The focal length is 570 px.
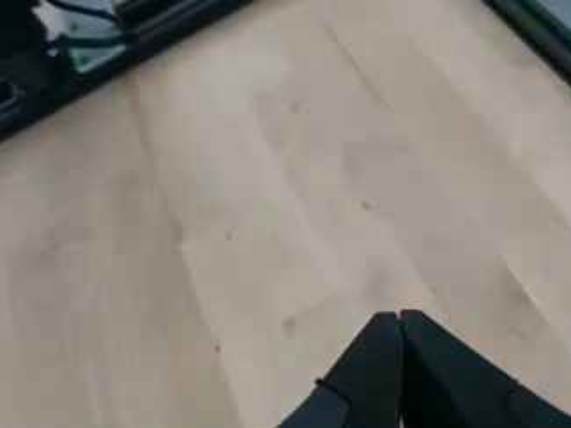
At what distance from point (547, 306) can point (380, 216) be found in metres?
0.12

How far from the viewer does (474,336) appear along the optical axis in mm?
325

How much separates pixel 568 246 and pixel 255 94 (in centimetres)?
27.4

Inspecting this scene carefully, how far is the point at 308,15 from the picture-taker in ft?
1.68

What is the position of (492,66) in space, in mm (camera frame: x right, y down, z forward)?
(154, -110, 417)

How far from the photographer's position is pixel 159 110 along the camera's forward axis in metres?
0.51

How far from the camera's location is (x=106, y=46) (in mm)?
544

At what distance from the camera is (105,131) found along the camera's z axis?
0.52 meters

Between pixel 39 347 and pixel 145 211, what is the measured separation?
0.12m

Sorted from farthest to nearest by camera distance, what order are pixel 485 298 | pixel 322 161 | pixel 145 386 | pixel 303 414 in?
1. pixel 322 161
2. pixel 145 386
3. pixel 485 298
4. pixel 303 414

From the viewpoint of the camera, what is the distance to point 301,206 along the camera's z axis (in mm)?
412

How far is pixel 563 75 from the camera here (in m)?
0.39

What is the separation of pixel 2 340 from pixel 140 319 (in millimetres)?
115

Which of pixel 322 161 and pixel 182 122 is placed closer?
pixel 322 161

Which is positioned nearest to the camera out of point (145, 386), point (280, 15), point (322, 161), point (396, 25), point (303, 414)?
point (303, 414)

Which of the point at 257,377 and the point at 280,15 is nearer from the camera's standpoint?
the point at 257,377

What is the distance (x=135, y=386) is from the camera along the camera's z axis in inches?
15.20

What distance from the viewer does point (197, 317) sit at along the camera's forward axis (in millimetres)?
396

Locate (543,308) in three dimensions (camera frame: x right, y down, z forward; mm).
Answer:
(150, 55, 319)

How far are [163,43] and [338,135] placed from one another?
21.3cm

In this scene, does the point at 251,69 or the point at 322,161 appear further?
the point at 251,69

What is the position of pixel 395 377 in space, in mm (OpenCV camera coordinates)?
(14, 22, 74)

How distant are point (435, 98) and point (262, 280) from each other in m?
0.18
